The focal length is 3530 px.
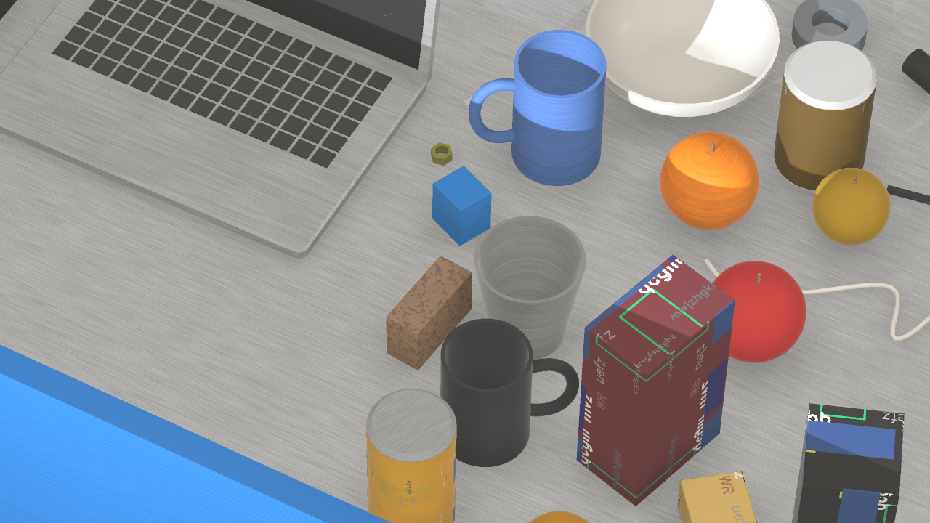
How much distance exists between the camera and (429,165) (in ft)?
9.479

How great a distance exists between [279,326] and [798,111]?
1.465 feet

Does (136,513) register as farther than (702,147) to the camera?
No

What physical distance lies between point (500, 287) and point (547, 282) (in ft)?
0.121

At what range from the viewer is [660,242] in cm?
284.1

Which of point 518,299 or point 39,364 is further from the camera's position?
point 518,299

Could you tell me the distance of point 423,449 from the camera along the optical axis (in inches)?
100.80

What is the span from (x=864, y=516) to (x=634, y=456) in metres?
0.223

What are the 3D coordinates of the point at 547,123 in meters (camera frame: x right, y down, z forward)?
(0.066, -0.111, 2.818)

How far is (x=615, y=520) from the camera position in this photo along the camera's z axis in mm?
2671

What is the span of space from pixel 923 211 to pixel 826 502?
0.464 meters

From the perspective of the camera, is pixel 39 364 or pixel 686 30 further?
pixel 686 30

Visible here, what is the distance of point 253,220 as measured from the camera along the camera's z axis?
2835 mm

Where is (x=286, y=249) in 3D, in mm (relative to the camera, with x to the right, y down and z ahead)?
(-143, -10, 2821)

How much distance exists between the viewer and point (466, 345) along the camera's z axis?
2.683 m

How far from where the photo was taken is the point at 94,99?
2.914 m

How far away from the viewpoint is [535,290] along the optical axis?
2790 mm

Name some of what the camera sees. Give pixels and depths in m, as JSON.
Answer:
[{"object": "block", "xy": [461, 205], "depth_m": 2.803}]
